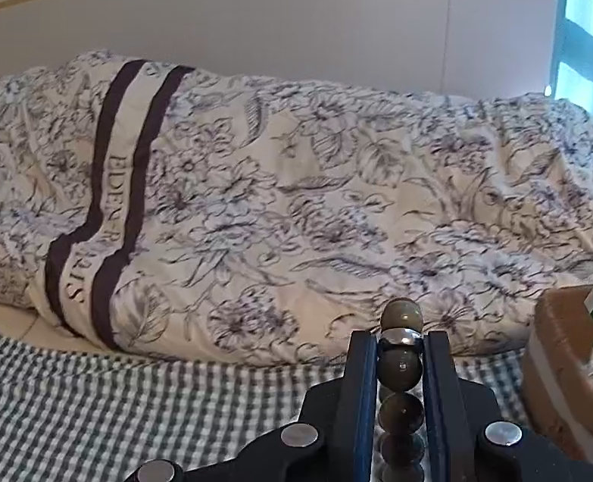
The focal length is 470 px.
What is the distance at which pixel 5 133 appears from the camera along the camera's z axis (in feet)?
2.712

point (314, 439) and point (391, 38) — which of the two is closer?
point (314, 439)

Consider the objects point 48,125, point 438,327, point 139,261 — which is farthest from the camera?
point 48,125

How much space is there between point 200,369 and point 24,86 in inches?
30.40

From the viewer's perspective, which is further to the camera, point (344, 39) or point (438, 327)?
point (344, 39)

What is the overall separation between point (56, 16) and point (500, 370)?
1.523m

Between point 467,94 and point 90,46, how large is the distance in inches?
45.43

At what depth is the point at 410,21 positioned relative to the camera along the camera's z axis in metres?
1.163

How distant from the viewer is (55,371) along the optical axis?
58.6 centimetres

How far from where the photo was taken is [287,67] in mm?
1247

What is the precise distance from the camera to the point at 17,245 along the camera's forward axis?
2.073 ft

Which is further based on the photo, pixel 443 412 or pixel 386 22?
pixel 386 22

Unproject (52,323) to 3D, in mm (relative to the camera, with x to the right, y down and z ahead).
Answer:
(-380, 124, 642)

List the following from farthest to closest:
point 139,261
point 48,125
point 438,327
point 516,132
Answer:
point 48,125
point 516,132
point 139,261
point 438,327

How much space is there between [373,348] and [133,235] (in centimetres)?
73.3

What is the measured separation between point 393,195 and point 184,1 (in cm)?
88.9

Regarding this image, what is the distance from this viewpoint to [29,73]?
37.05 inches

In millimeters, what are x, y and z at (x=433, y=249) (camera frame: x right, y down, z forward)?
(198, 13, 659)

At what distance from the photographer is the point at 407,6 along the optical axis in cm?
114.7

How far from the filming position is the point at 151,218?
2.631ft

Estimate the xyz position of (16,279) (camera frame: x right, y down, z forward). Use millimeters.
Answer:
(-446, 61, 638)

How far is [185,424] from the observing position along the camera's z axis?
0.520 metres
